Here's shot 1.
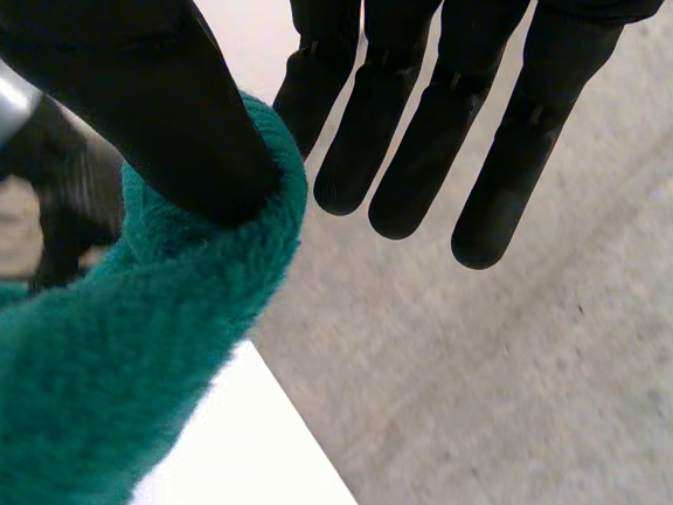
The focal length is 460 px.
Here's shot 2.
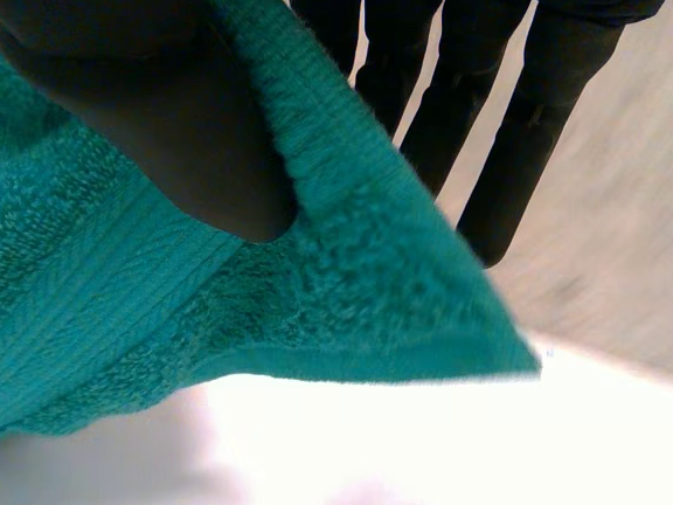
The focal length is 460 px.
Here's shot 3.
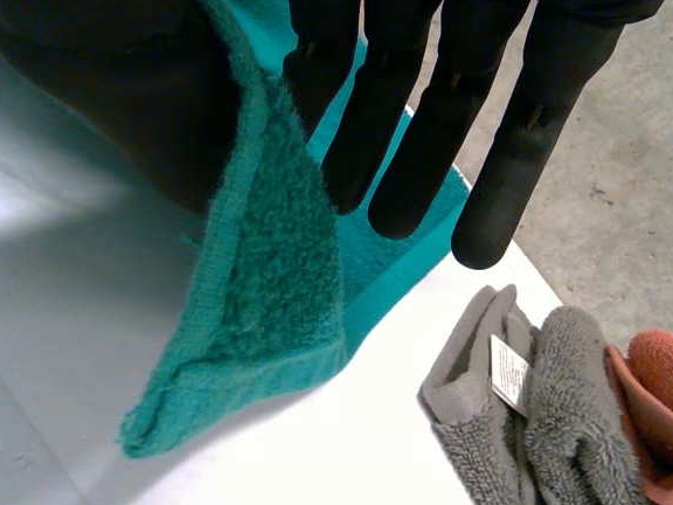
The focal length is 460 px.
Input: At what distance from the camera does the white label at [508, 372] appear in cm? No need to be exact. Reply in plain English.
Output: 26 cm from the camera.
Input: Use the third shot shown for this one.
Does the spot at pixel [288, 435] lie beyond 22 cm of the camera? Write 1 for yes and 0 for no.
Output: 0
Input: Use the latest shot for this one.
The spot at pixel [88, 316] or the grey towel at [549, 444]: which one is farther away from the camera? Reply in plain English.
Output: The grey towel at [549, 444] is the more distant one.
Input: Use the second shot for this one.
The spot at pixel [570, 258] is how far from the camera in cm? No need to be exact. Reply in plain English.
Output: Maybe 53 cm.
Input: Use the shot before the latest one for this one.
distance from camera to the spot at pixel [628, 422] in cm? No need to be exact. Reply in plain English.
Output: That's 42 cm.
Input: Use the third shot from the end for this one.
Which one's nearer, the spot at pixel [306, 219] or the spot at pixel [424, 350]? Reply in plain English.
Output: That's the spot at pixel [424, 350].
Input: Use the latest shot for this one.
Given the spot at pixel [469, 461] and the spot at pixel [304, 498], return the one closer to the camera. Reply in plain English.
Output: Pretty sure it's the spot at pixel [304, 498].
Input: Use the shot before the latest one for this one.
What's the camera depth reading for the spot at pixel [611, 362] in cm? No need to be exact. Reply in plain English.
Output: Around 52 cm.
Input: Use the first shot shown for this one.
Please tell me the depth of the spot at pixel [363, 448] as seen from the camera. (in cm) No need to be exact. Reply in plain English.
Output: Roughly 70 cm from the viewpoint.
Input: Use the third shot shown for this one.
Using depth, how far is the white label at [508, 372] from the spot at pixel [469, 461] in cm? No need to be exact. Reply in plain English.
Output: ~7 cm
